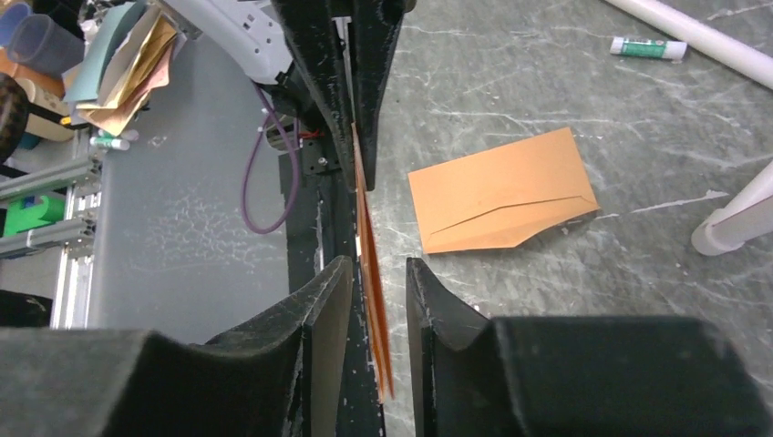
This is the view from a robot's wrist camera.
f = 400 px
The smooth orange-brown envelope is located 391mm from the end effector's fingertips.
